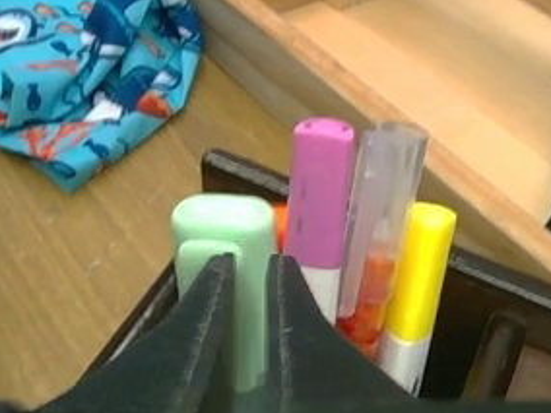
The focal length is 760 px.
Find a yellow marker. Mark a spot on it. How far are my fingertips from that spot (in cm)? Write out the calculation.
Where the fingertips would meet: pixel (251, 273), depth: about 14.9 cm
Yellow marker: pixel (423, 256), depth: about 16.9 cm
Ahead = object depth - fingertip depth = 16.9 - 14.9 = 2.0 cm
Right of the fingertips: about 3.7 cm
Down from the fingertips: about -0.1 cm
Straight-line distance = sqrt(ahead^2 + right^2 + down^2) = sqrt(2.0^2 + 3.7^2 + (-0.1)^2) = 4.2 cm
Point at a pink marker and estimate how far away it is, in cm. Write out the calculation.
Pixel: (323, 181)
Opposite edges: (288, 215), (346, 221)
Apparent size = sqrt((346 - 288)^2 + (221 - 215)^2) = 58 px
Actual size: about 1.2 cm
Distance = focal length * actual size / apparent size = 760 * 1.2 / 58 = 15.7 cm
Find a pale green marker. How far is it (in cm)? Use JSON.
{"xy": [222, 225], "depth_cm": 15.9}
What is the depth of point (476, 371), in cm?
17.5
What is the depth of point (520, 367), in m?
0.177
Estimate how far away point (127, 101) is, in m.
0.415
